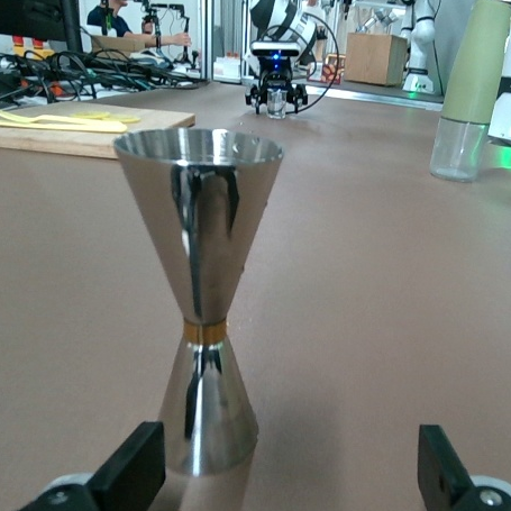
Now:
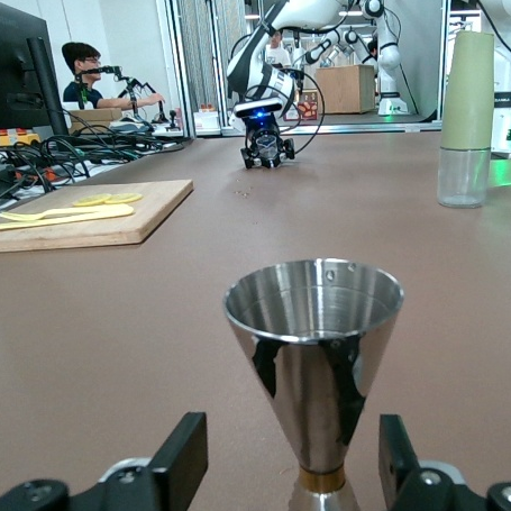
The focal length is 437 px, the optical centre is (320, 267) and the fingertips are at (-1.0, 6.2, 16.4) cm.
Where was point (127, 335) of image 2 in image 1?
[91, 232]
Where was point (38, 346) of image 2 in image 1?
[4, 228]
